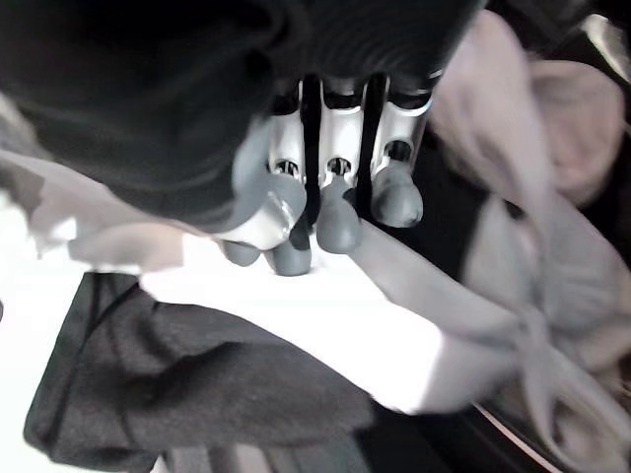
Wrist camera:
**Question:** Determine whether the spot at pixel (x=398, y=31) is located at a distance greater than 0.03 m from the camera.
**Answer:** yes

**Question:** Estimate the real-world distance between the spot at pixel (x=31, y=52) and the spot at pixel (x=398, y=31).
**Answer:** 5.6 cm

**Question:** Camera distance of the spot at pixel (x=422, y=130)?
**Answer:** 11.2 cm

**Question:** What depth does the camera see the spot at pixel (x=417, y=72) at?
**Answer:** 6.5 cm

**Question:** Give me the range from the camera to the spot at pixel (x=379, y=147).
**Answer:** 11.6 cm

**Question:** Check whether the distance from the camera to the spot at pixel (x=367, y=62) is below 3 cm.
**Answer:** no

